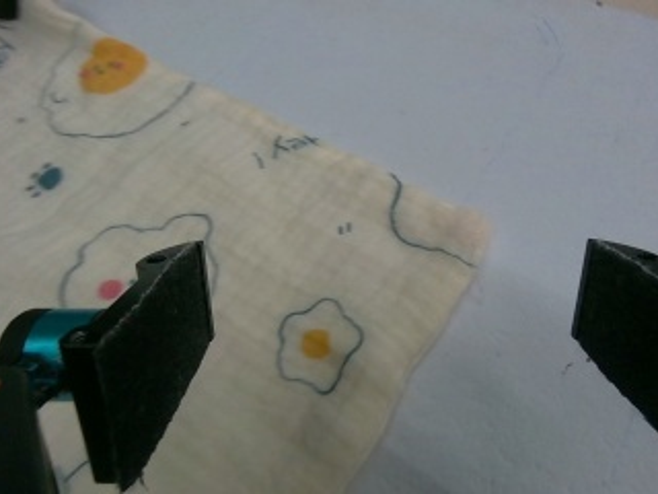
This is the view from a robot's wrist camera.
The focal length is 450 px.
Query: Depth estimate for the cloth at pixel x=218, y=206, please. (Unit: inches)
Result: 6.8 inches
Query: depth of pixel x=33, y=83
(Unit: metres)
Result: 0.225 metres
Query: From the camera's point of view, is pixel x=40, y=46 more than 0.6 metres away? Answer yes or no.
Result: no
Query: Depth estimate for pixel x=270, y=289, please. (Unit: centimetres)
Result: 15.2 centimetres
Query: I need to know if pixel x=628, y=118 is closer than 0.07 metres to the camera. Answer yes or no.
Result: no
